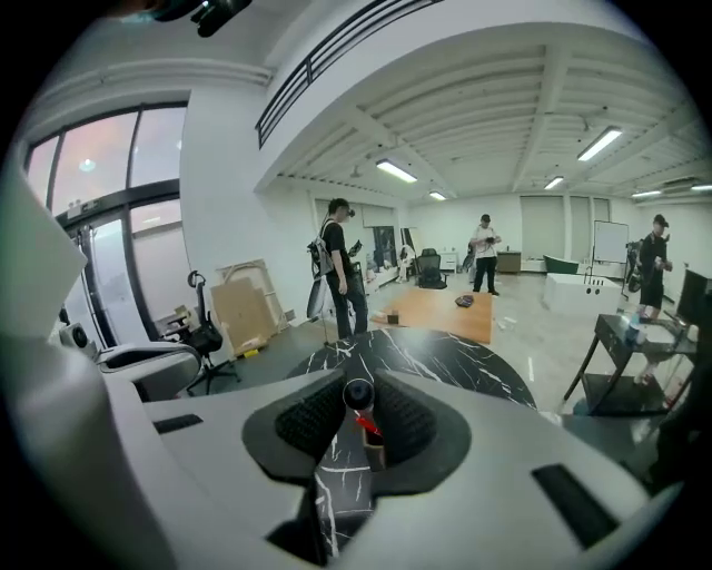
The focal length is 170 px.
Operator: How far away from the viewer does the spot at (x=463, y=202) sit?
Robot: approximately 4555 mm
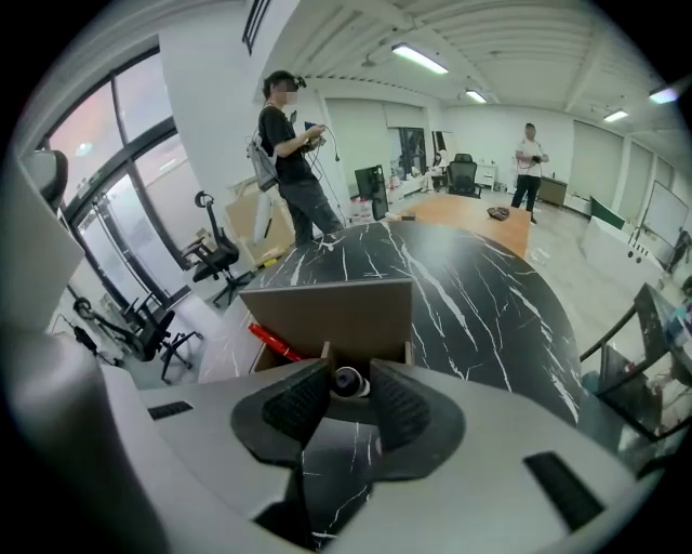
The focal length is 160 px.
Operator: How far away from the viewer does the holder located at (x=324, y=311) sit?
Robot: approximately 142 mm
